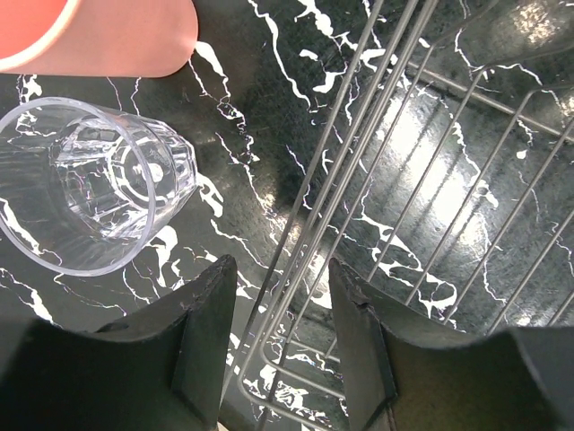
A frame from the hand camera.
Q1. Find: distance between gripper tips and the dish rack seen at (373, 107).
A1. 12.8 centimetres, roughly.

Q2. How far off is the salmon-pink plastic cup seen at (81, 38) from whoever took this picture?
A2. Approximately 11.6 centimetres.

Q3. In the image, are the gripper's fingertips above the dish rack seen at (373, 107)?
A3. No.

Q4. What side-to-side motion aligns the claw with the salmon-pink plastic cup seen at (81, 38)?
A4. Close to 6.8 centimetres to the left.

